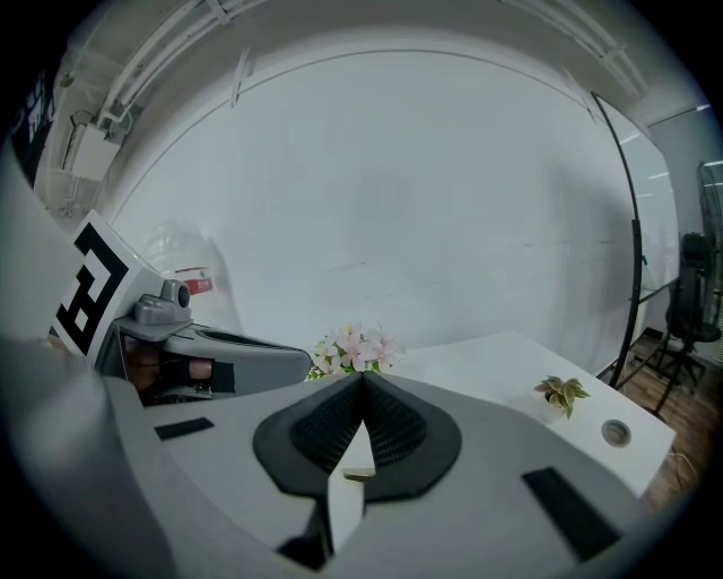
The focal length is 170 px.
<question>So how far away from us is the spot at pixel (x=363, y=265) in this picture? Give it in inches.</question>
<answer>~22.9 in.</answer>
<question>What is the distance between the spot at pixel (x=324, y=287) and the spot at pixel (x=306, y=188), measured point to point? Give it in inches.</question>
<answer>~14.9 in.</answer>
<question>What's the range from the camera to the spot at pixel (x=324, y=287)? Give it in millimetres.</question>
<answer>~603 mm.</answer>
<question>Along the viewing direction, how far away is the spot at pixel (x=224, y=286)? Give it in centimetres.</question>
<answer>~64.3 cm.</answer>
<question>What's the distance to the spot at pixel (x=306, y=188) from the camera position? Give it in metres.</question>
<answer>~0.563 m.</answer>
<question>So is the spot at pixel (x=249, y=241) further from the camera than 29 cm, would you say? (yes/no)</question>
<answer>Yes.</answer>
